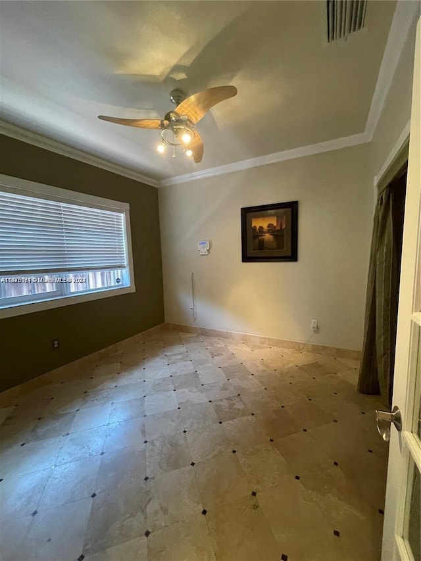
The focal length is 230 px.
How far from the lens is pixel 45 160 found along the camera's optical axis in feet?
8.48

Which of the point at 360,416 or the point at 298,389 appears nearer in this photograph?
the point at 360,416

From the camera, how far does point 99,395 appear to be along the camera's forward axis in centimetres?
240

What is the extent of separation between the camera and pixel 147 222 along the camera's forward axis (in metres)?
4.00

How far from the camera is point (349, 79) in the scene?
1.74 metres

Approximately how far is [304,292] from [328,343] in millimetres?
732

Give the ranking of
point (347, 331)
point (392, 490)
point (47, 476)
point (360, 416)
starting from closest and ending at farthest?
point (392, 490)
point (47, 476)
point (360, 416)
point (347, 331)

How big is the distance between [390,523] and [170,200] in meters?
4.19

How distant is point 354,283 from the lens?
2859 mm

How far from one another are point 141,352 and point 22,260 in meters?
1.86

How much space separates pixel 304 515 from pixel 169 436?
1010 mm

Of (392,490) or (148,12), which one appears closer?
(392,490)

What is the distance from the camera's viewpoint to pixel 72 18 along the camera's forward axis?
1259mm

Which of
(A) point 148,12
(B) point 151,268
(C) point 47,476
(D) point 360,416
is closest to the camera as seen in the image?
(A) point 148,12

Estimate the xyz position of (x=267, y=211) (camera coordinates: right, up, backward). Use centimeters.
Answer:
(80, 97, -325)

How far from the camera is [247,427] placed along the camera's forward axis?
1884mm

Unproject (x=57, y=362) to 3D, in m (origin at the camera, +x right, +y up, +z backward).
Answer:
(-1.80, -0.96, -2.74)

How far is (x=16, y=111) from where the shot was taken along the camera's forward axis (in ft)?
6.81

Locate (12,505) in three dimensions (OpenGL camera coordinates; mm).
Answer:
(-1150, -1309, -1352)

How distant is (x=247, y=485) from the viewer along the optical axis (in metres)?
1.42

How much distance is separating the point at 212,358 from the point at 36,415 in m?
1.91

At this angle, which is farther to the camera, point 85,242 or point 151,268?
point 151,268

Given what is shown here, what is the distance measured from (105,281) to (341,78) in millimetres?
3379
